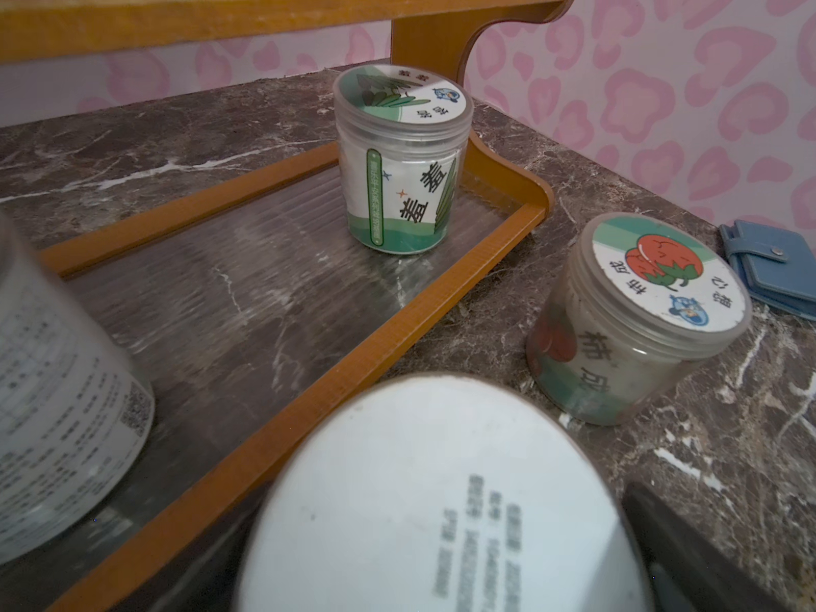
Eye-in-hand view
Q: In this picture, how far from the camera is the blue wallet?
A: 30.9 cm
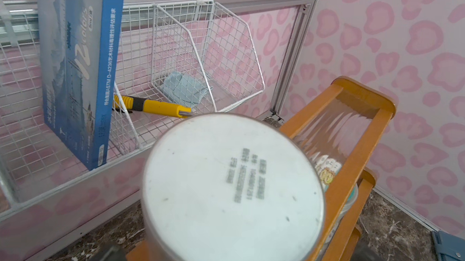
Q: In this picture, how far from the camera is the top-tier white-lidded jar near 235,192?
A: 9.5 cm
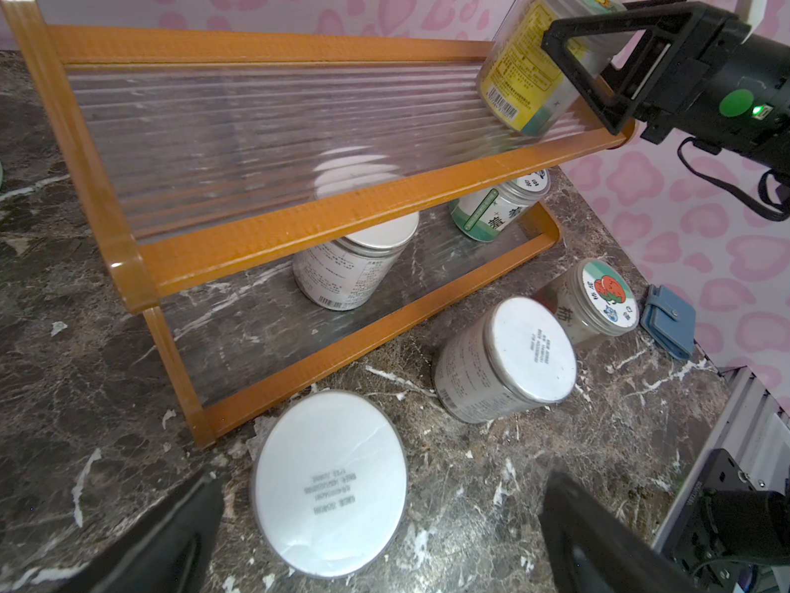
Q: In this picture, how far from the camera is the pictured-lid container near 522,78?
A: 26.9 cm
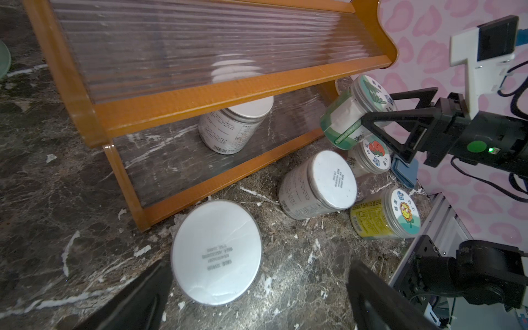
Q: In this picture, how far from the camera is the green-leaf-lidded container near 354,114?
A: 28.2 cm
